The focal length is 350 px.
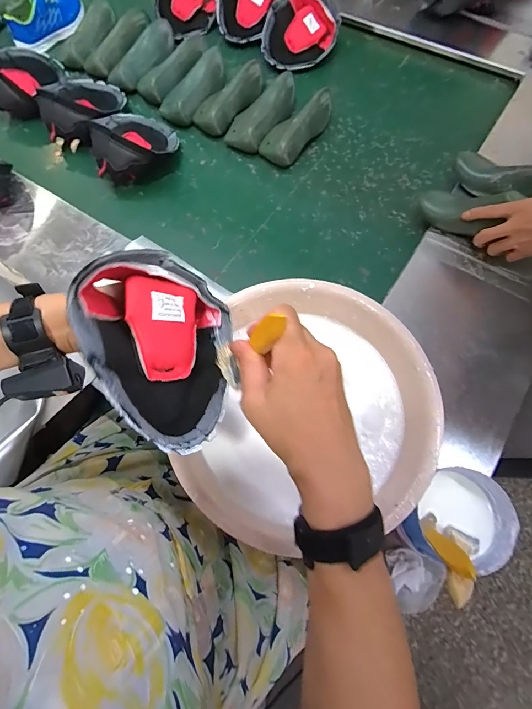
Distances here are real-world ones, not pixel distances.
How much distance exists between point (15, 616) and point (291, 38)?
3.695ft

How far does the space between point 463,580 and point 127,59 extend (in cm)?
108.8

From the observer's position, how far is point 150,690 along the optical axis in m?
0.203

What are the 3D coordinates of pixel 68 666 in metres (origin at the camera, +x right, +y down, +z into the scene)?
(-0.104, 0.164, 0.181)

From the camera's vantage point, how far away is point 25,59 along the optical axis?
80.7 cm

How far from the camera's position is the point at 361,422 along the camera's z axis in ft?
1.472

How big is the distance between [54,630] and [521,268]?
740 mm

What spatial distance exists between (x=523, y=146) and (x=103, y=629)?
43.56 inches

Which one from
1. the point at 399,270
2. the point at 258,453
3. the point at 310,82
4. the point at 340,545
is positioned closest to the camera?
the point at 340,545

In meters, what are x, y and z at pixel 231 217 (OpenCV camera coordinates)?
(-0.069, -0.268, 0.686)

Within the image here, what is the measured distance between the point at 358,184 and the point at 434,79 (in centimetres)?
36.3

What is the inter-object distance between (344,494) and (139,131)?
82.4 centimetres

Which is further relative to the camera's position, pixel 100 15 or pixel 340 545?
pixel 100 15

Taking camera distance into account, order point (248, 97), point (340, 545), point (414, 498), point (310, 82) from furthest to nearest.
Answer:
point (310, 82) > point (248, 97) > point (414, 498) > point (340, 545)

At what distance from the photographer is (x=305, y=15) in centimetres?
82.4

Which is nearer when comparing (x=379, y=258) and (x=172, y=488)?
(x=172, y=488)

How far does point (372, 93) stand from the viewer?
2.685 ft

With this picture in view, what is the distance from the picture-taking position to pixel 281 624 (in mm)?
442

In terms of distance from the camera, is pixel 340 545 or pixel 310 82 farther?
pixel 310 82

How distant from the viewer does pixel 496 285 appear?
1.933 ft

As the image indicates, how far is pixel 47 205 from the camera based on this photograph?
676mm

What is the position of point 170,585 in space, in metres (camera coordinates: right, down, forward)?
(-0.078, 0.187, 0.283)

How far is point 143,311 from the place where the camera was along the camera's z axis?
0.293 metres
